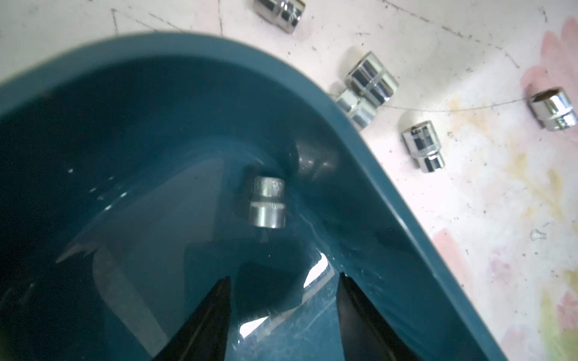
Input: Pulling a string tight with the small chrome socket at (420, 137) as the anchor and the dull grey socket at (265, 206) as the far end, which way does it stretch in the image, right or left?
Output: left
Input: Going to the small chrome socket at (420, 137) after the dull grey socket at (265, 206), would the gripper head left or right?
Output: right
